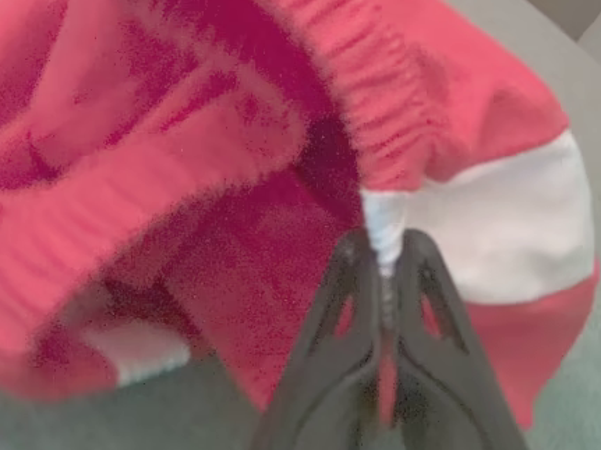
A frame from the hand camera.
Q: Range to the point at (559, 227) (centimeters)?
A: about 13.1 cm
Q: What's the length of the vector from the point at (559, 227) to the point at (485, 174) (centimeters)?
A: about 1.9 cm
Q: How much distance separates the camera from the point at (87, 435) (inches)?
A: about 5.6 in
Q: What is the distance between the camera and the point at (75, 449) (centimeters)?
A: about 13.8 cm
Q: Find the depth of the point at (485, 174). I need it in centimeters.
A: about 12.7 cm
